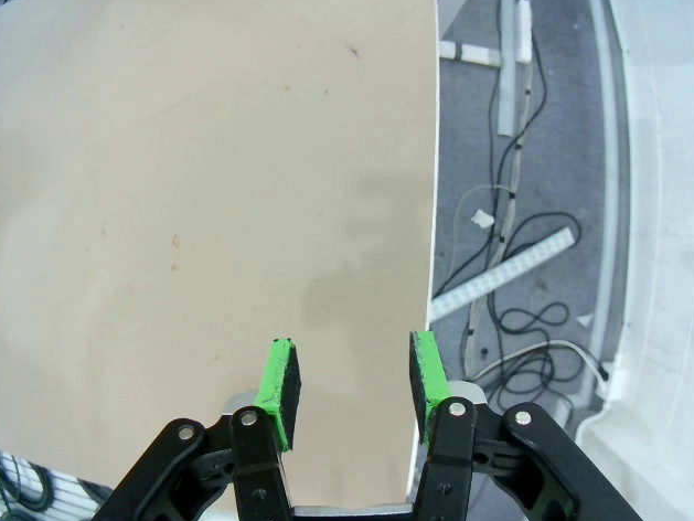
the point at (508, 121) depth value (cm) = 122.1
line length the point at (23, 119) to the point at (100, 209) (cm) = 15.9
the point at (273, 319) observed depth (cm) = 33.6
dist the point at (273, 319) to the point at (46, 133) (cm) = 30.5
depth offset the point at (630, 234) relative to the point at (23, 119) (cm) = 88.4
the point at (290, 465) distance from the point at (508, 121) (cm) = 124.8
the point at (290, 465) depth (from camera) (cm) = 35.2
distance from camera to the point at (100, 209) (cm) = 32.2
